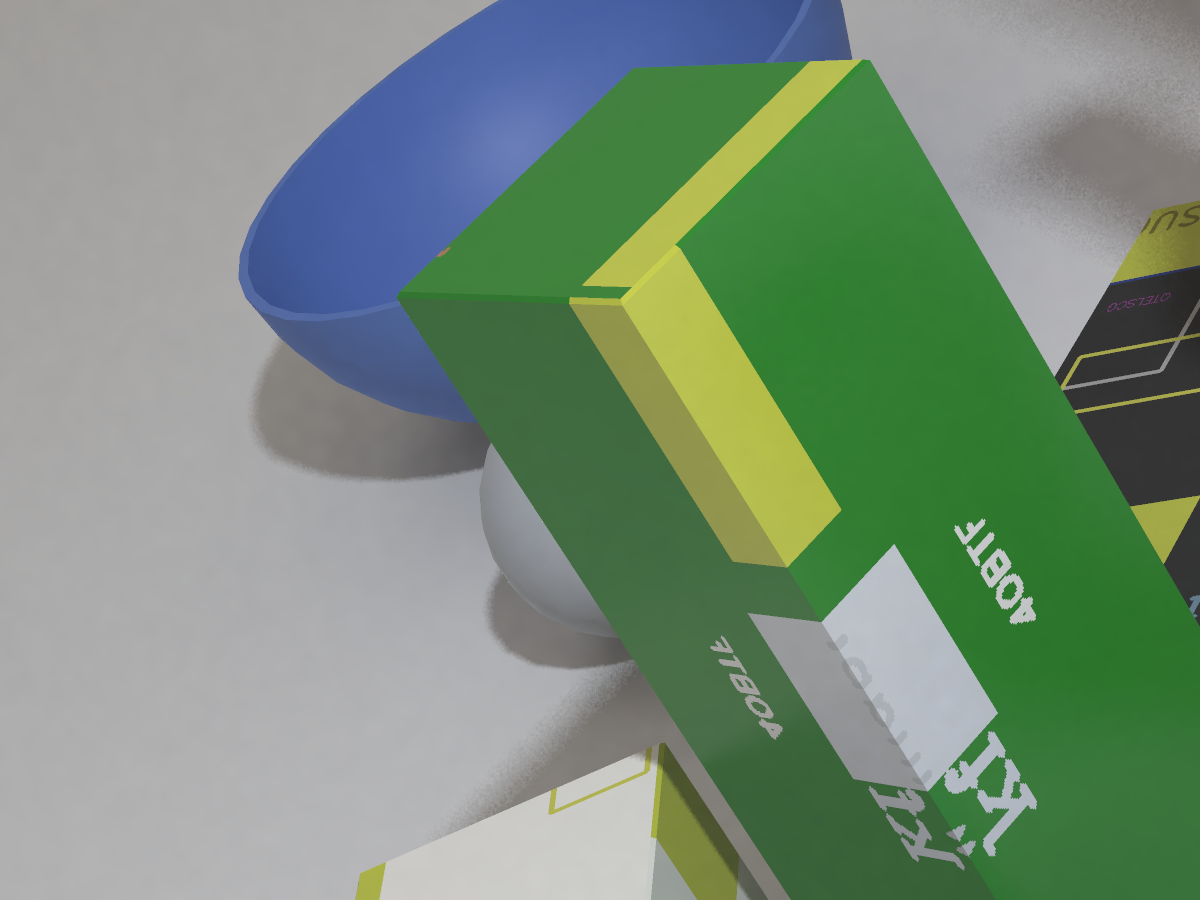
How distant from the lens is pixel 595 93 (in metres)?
1.261

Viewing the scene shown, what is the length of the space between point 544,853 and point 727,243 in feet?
0.515

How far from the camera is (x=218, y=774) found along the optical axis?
1.122 meters

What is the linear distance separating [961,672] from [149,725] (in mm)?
431

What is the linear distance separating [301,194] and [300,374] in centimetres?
8.9

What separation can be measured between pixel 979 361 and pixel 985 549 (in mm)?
33

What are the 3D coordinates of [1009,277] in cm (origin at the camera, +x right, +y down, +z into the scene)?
(10.4, -4.4, 111.7)

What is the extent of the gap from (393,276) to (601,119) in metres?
0.446

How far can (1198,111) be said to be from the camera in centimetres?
113.7

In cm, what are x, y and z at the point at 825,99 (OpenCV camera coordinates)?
(3.9, -6.0, 75.4)

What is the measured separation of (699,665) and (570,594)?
0.751 ft

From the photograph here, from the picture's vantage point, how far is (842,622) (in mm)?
761

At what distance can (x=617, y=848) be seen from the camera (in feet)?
2.737

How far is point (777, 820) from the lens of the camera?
82.4cm

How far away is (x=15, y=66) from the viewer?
1708mm

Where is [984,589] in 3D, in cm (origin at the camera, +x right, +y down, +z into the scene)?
(6.8, 2.5, 78.1)

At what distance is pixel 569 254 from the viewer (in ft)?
2.482

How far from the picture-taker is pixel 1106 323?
1.033 metres
